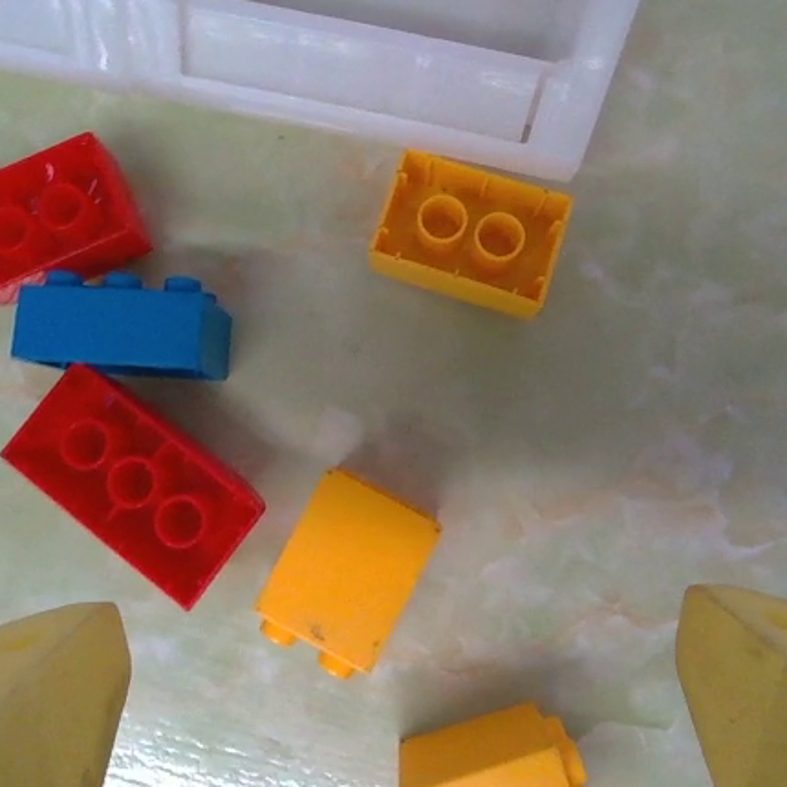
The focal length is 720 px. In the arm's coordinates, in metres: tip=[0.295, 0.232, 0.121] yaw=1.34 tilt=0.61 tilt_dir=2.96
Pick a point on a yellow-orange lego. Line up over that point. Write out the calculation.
Yellow-orange lego: pixel (339, 586)
Spot straight below the gripper: (410, 559)
Offset right in the picture ≈ -0.016 m
Offset up in the picture ≈ -0.006 m
Picture right, in the arm's axes = (cos(yaw), sin(yaw)) = (cos(1.34), sin(1.34)) = (0.229, 0.973)
Picture up, in the arm's axes = (-sin(yaw), cos(yaw)) = (-0.973, 0.229)
Move = offset right · picture right + offset up · picture up = -0.016 · (0.229, 0.973) + (-0.006) · (-0.973, 0.229) = (0.002, -0.017) m
New position = tip + move = (0.295, 0.232) + (0.002, -0.017) = (0.297, 0.215) m
Length of the move = √(0.002² + (-0.017)²) = 0.017 m
Lined up already (within 0.02 m)? 0.017 < 0.02, so yes
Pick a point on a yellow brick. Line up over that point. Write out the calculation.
Yellow brick: pixel (515, 745)
Spot straight below the gripper: (410, 559)
Offset right in the picture ≈ 0.024 m
Offset up in the picture ≈ -0.045 m
Picture right, in the arm's axes = (cos(yaw), sin(yaw)) = (cos(1.34), sin(1.34)) = (0.229, 0.973)
Picture up, in the arm's axes = (-sin(yaw), cos(yaw)) = (-0.973, 0.229)
Move = offset right · picture right + offset up · picture up = 0.024 · (0.229, 0.973) + (-0.045) · (-0.973, 0.229) = (0.049, 0.013) m
New position = tip + move = (0.295, 0.232) + (0.049, 0.013) = (0.344, 0.245) m
Length of the move = √(0.049² + 0.013²) = 0.051 m
Lined up already (within 0.02 m)? 0.051 ≥ 0.02, so no
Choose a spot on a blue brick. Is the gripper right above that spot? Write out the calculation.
Blue brick: pixel (119, 328)
Spot straight below the gripper: (410, 559)
Offset right in the picture ≈ -0.071 m
Offset up in the picture ≈ 0.057 m
Picture right, in the arm's axes = (cos(yaw), sin(yaw)) = (cos(1.34), sin(1.34)) = (0.229, 0.973)
Picture up, in the arm's axes = (-sin(yaw), cos(yaw)) = (-0.973, 0.229)
Move = offset right · picture right + offset up · picture up = -0.071 · (0.229, 0.973) + 0.057 · (-0.973, 0.229) = (-0.072, -0.056) m
New position = tip + move = (0.295, 0.232) + (-0.072, -0.056) = (0.223, 0.176) m
Length of the move = √((-0.072)² + (-0.056)²) = 0.091 m
Lined up (within 0.02 m)? 0.091 ≥ 0.02, so no
